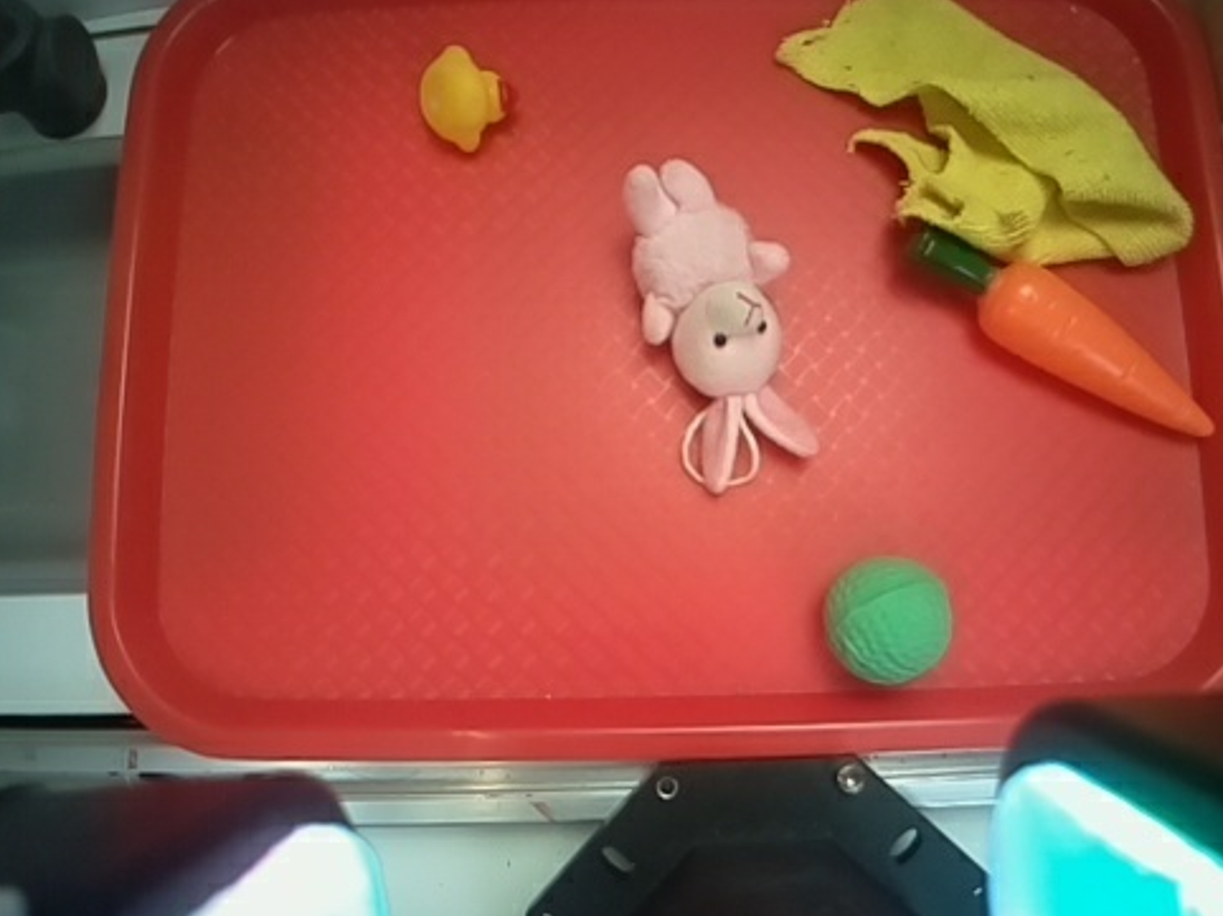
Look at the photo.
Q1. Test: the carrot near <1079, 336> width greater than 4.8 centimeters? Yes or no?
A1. no

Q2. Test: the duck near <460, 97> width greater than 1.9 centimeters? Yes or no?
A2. yes

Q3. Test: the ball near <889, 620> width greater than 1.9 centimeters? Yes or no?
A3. yes

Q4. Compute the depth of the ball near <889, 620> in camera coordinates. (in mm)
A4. 260 millimeters

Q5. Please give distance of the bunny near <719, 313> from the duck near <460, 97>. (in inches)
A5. 5.0 inches

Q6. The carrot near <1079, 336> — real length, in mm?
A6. 105 millimeters

